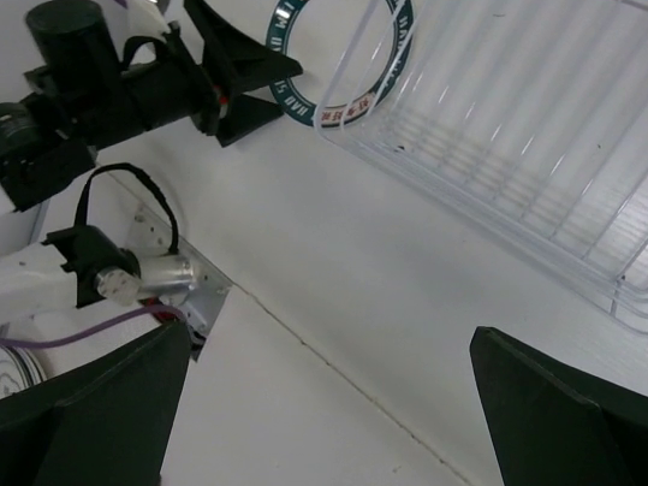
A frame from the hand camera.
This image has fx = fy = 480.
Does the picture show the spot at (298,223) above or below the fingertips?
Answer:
Above
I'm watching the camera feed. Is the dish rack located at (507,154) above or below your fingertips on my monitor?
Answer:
Above
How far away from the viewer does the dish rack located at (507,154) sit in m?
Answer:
About 0.432 meters
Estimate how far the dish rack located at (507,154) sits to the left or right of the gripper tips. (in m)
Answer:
Right by 0.163 meters
